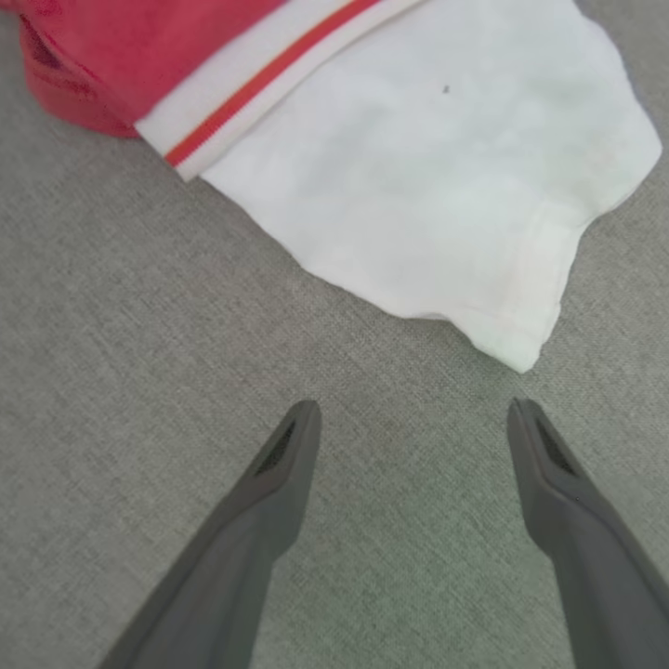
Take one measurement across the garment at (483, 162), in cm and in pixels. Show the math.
Real span ≈ 9.7 cm
Endpoints: (322, 65), (587, 225)
Apparent span = sqrt((587 - 322)^2 + (225 - 65)^2) = 310 px
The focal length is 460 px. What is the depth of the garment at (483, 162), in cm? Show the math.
Distance = focal length * real span / apparent span = 460 * 9.7 / 310 = 14.4 cm
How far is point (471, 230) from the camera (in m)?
0.15
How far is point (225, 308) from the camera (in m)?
0.14
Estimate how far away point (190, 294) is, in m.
0.14
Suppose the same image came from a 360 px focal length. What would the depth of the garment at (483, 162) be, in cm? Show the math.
Distance = focal length * real span / apparent span = 360 * 9.7 / 310 = 11.3 cm
